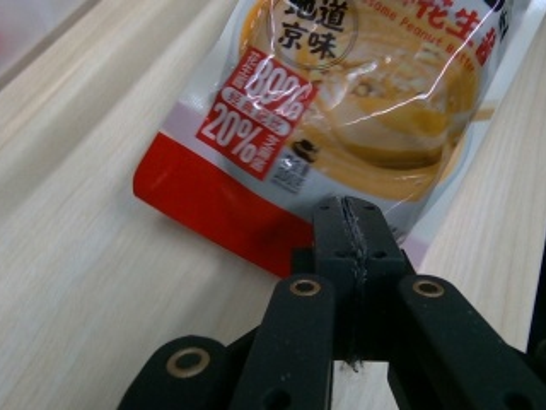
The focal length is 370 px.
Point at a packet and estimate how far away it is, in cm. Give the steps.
Location: (325, 110)
Endpoints: (221, 37), (454, 177)
Size in the image = sqrt((454 - 221)^2 + (177 - 37)^2) = 272 px
Actual size ≈ 9.1 cm
Depth = focal length * actual size / size in the image = 370 * 9.1 / 272 = 12.4 cm
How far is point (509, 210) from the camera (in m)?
0.155
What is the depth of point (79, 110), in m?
0.123
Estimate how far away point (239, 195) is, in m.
0.115
